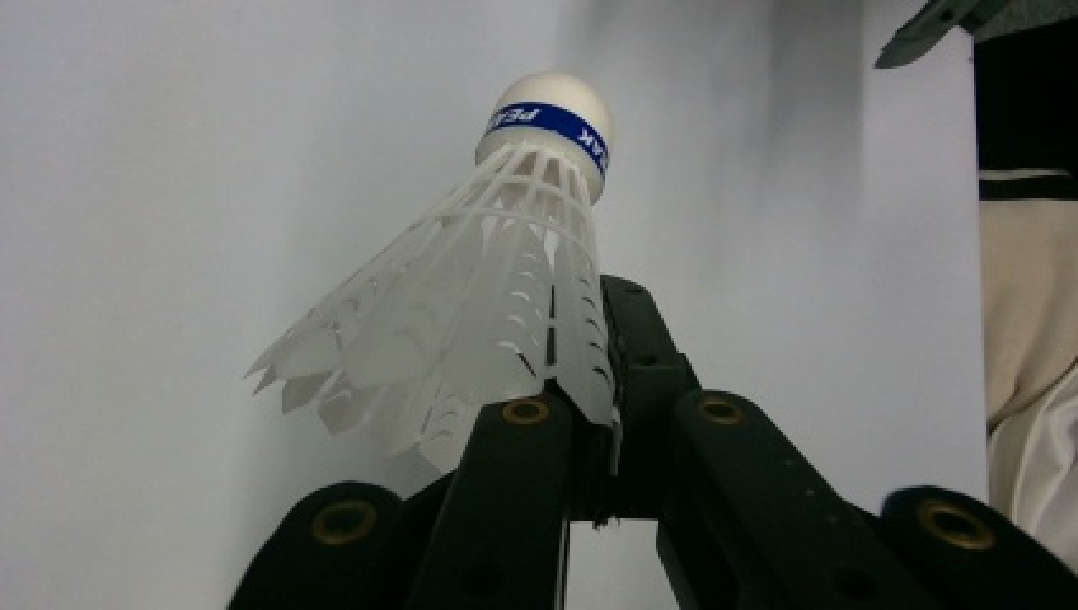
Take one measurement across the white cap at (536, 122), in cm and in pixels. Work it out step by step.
Real size ≈ 2.0 cm
Endpoints: (497, 108), (609, 148)
Size in the image = √((609 − 497)² + (148 − 108)²) = 119 px
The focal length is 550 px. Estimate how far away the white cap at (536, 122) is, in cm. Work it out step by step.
Depth = focal length × real size ÷ size in the image = 550 × 2.0 ÷ 119 = 9.2 cm
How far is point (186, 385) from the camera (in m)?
0.220
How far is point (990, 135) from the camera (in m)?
0.352
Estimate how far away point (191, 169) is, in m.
0.237
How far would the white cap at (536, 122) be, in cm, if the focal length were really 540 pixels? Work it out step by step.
Depth = focal length × real size ÷ size in the image = 540 × 2.0 ÷ 119 = 9.1 cm
